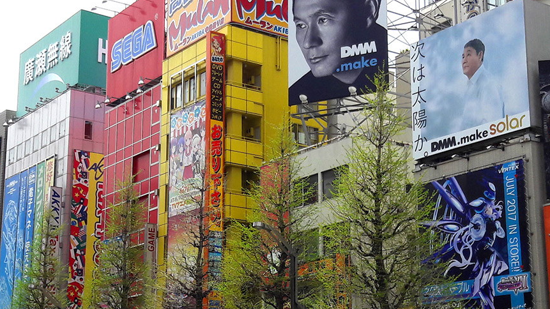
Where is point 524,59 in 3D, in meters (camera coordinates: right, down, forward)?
(9.27, -3.54, 35.01)

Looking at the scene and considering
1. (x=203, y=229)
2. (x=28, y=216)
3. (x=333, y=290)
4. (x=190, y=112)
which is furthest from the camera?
(x=28, y=216)

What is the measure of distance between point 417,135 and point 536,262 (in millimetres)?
7606

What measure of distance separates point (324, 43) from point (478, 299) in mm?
13924

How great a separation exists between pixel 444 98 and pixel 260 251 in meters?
9.71

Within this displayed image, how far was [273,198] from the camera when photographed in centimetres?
3528

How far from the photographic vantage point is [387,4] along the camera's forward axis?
4071 centimetres

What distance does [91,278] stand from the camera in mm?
55185

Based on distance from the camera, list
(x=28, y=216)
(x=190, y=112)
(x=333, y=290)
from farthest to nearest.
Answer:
(x=28, y=216) → (x=190, y=112) → (x=333, y=290)

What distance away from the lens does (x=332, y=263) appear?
34.8 m

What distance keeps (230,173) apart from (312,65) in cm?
792

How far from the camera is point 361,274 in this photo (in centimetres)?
3032

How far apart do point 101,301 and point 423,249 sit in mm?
19270

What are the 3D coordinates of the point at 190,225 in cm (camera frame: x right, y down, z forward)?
(-392, 329, 4298)

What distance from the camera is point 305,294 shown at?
117 ft

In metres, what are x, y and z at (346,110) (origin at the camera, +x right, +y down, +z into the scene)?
(3.21, -1.96, 42.17)

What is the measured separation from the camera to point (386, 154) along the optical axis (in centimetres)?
3157

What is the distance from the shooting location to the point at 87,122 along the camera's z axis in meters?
63.5

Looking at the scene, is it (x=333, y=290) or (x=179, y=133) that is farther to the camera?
(x=179, y=133)

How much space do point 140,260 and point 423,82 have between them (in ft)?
54.4

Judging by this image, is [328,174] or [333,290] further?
[328,174]

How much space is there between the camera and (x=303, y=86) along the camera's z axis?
139 ft

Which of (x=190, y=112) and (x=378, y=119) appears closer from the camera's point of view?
(x=378, y=119)
